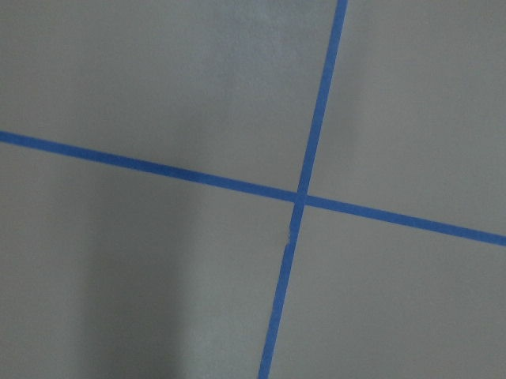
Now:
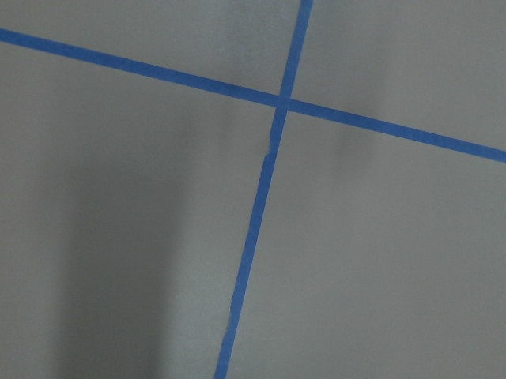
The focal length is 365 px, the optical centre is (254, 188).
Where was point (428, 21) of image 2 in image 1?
[426, 124]
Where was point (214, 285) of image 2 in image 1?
[241, 365]
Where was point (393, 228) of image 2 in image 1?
[401, 307]
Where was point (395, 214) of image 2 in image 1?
[403, 294]
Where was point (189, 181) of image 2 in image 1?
[218, 271]
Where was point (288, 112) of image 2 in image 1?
[306, 206]
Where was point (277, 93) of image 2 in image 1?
[295, 191]
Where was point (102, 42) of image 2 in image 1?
[141, 150]
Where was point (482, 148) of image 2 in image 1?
[478, 233]
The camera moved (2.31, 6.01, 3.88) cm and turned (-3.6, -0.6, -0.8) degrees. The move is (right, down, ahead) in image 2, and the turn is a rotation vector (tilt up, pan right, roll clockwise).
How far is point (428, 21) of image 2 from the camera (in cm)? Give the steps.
In image 1: (426, 124)
Lens distortion: small
With the camera's turn undone = (426, 124) rotated by (3.6, 0.6, 0.8) degrees = (434, 102)
Disparity in y = 102 - 21 = 81 px
Pixels from centre = 102 - 188 = -86 px
Depth = (focal length * move down - pixels from centre * move ahead) / disparity = (365 * 6.01 - (-86) * 3.88) / 81 = (2193.65 - (-333.68)) / 81 = 2527.33 / 81 = 31.2 cm
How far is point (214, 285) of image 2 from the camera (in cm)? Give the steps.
In image 1: (241, 365)
Lens distortion: small
With the camera's turn undone = (241, 365) rotated by (3.6, 0.6, 0.8) degrees = (243, 337)
Disparity in y = 337 - 285 = 52 px
Pixels from centre = 337 - 188 = 149 px
Depth = (focal length * move down - pixels from centre * move ahead) / disparity = (365 * 6.01 - 149 * 3.88) / 52 = (2193.65 - 578.12) / 52 = 1615.53 / 52 = 31.1 cm
